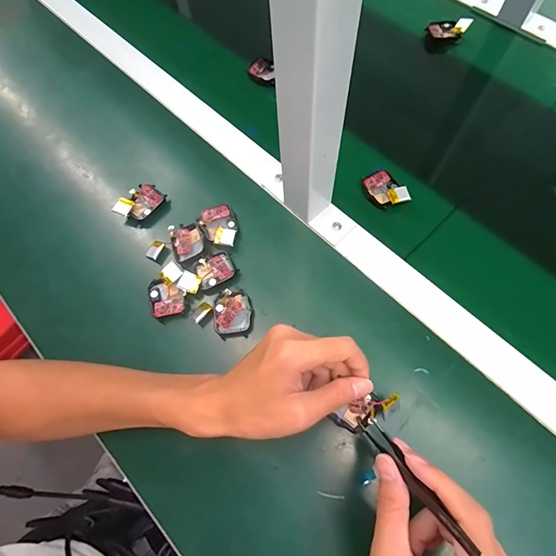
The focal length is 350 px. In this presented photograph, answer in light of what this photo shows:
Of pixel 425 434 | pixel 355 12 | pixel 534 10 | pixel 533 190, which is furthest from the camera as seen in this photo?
pixel 533 190

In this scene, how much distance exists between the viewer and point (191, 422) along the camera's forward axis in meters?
0.274

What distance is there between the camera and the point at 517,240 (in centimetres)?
91.4

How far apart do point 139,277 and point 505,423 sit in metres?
0.384

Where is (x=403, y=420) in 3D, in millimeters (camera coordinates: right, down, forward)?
(116, 131, 321)

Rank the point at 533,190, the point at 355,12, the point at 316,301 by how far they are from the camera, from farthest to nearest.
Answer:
1. the point at 533,190
2. the point at 316,301
3. the point at 355,12

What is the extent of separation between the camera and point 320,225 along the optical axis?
0.391m

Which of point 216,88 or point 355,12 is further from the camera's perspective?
point 216,88

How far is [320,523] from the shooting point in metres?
0.297

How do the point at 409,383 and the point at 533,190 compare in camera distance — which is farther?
the point at 533,190

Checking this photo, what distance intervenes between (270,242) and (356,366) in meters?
0.178

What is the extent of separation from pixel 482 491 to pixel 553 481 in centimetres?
5.7

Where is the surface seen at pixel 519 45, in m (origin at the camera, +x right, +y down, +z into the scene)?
(0.360, -0.347, 0.503)

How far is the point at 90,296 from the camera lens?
378 millimetres

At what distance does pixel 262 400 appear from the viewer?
0.258 meters

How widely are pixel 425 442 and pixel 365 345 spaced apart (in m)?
0.098

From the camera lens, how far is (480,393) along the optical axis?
32.2cm

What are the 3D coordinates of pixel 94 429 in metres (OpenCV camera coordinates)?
(-0.160, 0.132, 0.308)

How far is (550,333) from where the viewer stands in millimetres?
345

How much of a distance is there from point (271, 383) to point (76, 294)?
0.254 metres

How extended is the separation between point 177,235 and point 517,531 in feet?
1.357

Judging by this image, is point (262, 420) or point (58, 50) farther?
point (58, 50)

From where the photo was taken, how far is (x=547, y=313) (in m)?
0.345
